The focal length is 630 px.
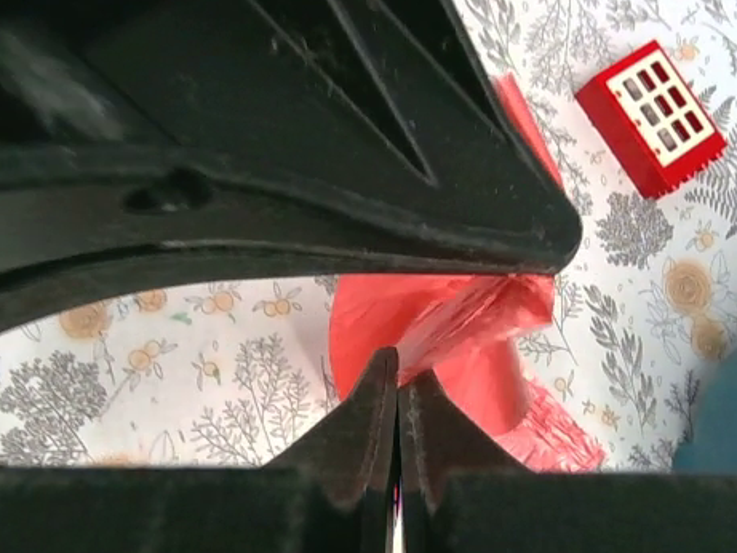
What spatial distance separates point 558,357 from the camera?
42.9cm

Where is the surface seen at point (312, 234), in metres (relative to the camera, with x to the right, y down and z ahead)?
(-0.008, -0.006, 0.088)

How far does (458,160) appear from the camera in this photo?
10.4 centimetres

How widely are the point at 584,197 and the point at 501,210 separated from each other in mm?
376

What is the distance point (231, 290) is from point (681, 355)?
0.32 meters

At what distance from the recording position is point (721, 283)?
1.506ft

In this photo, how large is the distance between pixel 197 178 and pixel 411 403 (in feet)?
0.18

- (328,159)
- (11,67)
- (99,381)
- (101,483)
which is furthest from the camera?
(99,381)

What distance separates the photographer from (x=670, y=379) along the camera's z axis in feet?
1.44

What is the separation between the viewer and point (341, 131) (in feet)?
0.30

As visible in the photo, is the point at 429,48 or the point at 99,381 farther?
the point at 99,381

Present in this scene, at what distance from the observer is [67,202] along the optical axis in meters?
0.06

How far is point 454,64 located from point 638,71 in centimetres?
39.5

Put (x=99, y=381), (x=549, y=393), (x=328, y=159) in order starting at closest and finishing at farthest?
(x=328, y=159)
(x=99, y=381)
(x=549, y=393)

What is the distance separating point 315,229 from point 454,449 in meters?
0.04

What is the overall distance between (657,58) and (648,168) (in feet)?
0.27

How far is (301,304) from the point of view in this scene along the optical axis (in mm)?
409

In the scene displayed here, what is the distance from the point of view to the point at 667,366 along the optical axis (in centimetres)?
44.1

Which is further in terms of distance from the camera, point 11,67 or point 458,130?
point 458,130

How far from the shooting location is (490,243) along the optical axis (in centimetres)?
10.2

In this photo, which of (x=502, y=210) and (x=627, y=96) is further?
(x=627, y=96)

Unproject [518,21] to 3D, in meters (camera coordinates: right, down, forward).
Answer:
(0.114, -0.194, 0.470)

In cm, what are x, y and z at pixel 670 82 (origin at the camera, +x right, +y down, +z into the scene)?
(22.0, -14.1, 44.3)
